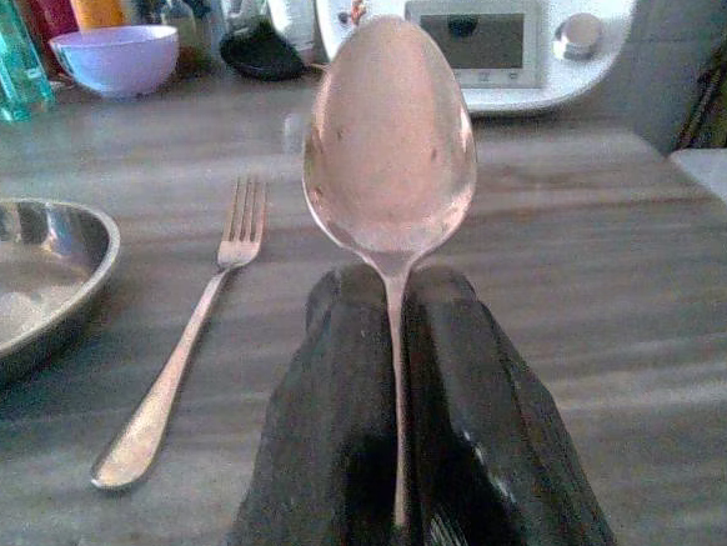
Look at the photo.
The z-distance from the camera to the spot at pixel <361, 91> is 12.1 cm.
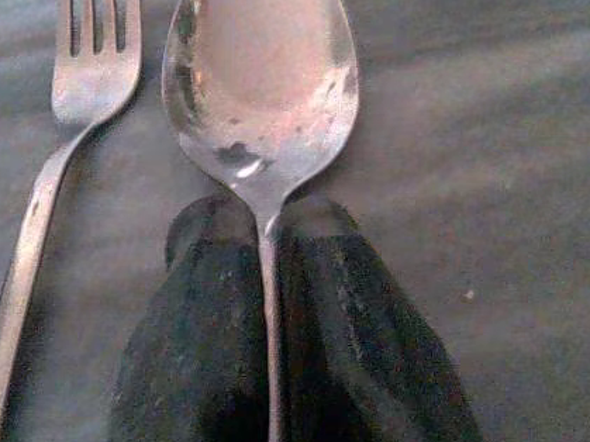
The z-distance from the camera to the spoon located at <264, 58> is 11.8 cm.
